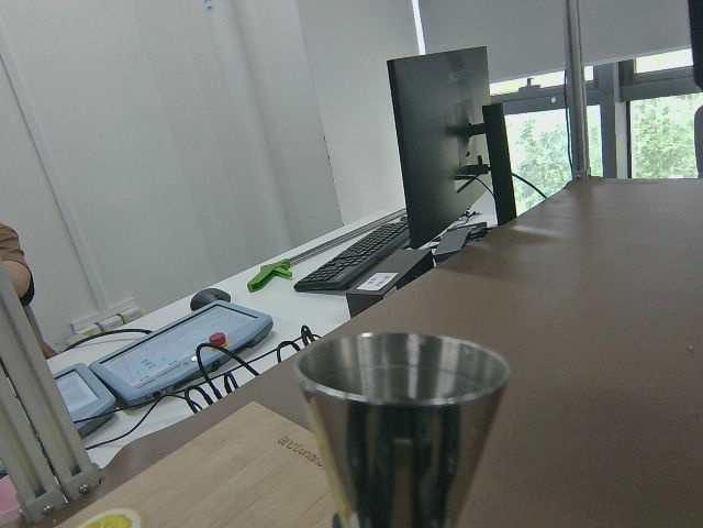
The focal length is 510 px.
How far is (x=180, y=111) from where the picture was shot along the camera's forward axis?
2.54m

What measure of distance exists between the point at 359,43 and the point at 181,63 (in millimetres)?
882

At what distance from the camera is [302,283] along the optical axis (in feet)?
3.88

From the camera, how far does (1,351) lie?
43.2 centimetres

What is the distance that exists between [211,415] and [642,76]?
8.262 ft

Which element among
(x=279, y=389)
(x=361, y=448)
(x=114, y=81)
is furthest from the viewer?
(x=114, y=81)

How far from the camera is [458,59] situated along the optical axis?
3.357ft

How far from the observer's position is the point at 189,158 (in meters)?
2.60

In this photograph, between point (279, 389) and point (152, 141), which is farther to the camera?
point (152, 141)

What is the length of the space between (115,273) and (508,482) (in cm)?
234.6

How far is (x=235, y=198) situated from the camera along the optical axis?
9.120 ft

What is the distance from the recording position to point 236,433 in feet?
1.69

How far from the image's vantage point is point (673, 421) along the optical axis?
1.432 ft

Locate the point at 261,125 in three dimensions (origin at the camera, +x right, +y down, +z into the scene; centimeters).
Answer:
(-44.1, -69.0, 250.4)

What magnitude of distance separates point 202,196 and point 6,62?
98.9cm

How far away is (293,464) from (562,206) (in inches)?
33.48

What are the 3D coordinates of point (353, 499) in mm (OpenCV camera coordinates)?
(0, 63, 139)

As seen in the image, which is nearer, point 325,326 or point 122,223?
point 325,326

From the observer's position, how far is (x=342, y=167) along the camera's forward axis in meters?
2.40

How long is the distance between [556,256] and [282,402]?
1.653ft

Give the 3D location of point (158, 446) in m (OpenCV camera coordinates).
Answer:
(-0.202, 0.187, 0.533)

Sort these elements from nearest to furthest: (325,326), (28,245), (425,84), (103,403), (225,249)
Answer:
(103,403) < (425,84) < (325,326) < (28,245) < (225,249)
